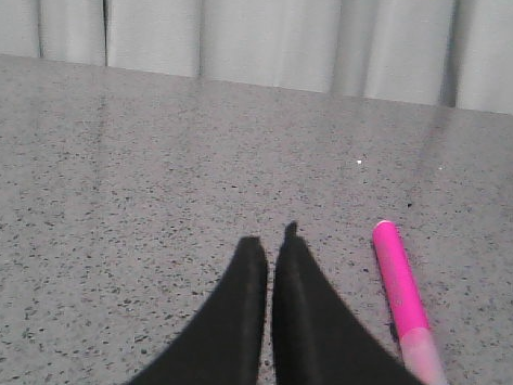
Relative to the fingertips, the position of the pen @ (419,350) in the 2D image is lower.
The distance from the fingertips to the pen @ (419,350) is 0.145 m.
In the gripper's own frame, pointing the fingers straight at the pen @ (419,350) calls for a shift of 0.064 m right and 0.100 m down.
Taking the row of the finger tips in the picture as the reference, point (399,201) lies above it.
